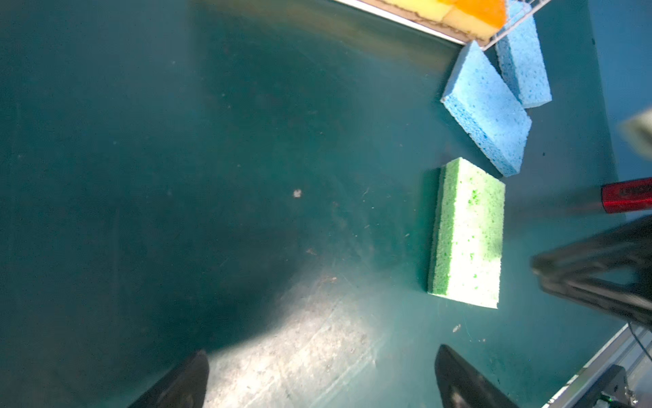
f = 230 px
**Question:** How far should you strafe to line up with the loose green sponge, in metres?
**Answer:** right by 0.124 m

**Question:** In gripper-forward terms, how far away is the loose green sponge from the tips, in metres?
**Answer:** 0.105 m

